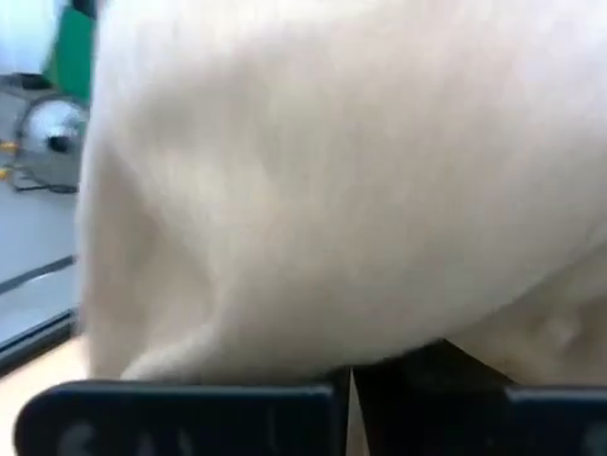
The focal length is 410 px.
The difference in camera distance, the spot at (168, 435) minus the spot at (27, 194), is -2.499 m.
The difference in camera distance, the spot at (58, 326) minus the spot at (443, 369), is 0.340 m.
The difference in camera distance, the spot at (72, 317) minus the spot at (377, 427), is 0.339 m.
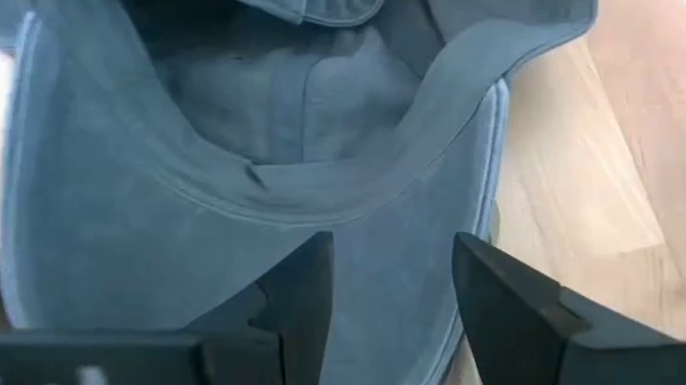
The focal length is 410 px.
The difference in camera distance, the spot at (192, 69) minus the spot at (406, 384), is 0.054 m.
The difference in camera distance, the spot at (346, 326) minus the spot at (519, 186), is -0.029 m.
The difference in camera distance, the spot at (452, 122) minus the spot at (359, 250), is -0.020 m.
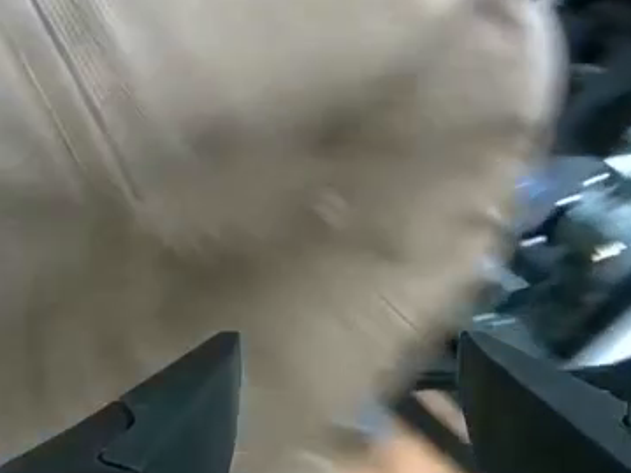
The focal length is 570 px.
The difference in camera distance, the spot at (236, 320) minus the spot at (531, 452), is 0.097 m.
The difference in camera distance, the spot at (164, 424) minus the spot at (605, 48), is -0.226 m.
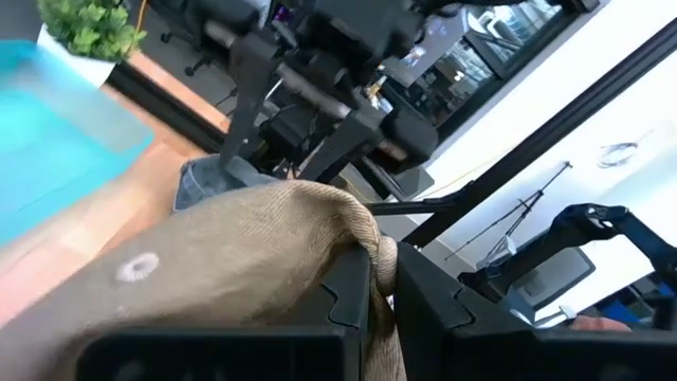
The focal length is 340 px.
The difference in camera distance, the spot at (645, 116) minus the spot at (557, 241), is 2.154 m.
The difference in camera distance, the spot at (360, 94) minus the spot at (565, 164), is -3.269 m.
